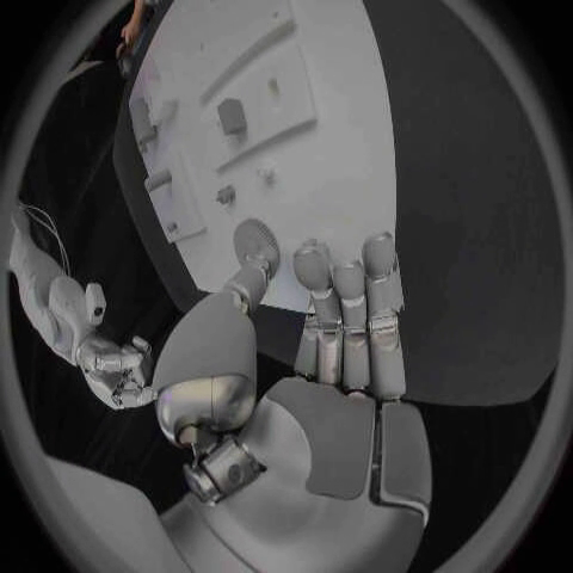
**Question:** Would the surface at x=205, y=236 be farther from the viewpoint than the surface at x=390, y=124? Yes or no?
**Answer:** Yes.

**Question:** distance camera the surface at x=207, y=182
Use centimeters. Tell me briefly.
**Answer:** In this image, the depth of the surface at x=207, y=182 is roughly 16.8 centimetres.

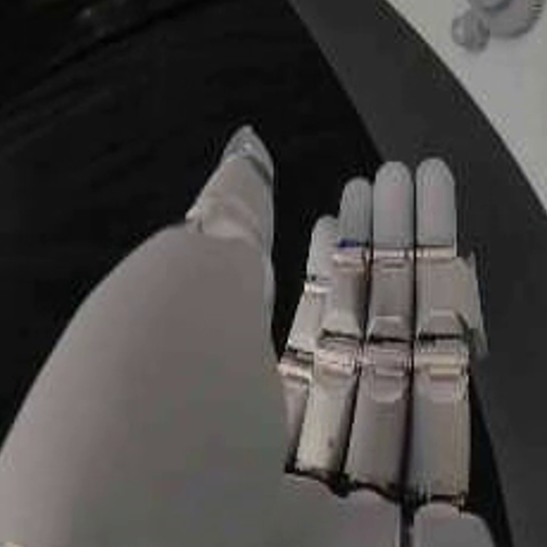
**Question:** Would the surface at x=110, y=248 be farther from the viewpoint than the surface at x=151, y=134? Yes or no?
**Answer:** No.

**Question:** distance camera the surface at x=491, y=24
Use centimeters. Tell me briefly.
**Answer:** In this image, the depth of the surface at x=491, y=24 is roughly 14.8 centimetres.

